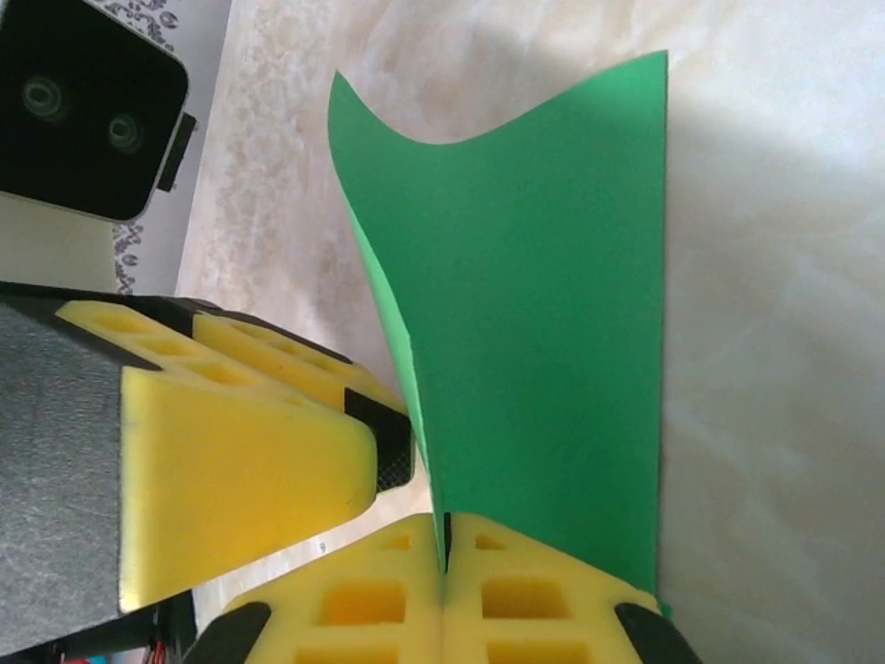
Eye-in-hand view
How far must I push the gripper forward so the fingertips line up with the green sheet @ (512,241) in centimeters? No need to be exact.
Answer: 5 centimeters
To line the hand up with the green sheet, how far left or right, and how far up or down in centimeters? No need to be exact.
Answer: right 2 centimeters / up 4 centimeters
